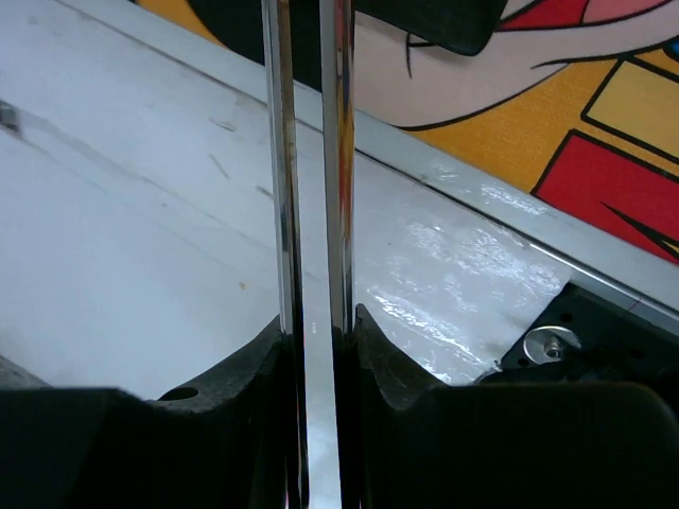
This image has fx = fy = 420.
Which one is closer to the lens, the point at (621, 368) or the point at (483, 57), in this image?
(a) the point at (621, 368)
(b) the point at (483, 57)
b
Which one is closer to the lens, the point at (556, 319) or the point at (21, 194), in this image?
(a) the point at (21, 194)
(b) the point at (556, 319)
b
Which one is closer to the lens, the point at (250, 227) or the point at (634, 357), in this image?
(a) the point at (634, 357)
(b) the point at (250, 227)
a
What's the distance to the point at (255, 369) from the camera position?
(a) 13.5 centimetres
(b) 8.7 centimetres
b
Between the point at (634, 357) and the point at (621, 368), how far is it? Answer in cm.
1.0 centimetres.
Compute the norm of the vector from the point at (255, 369) to the point at (483, 57).
(a) 7.5 centimetres
(b) 35.3 centimetres
(c) 16.3 centimetres
(d) 76.4 centimetres
c
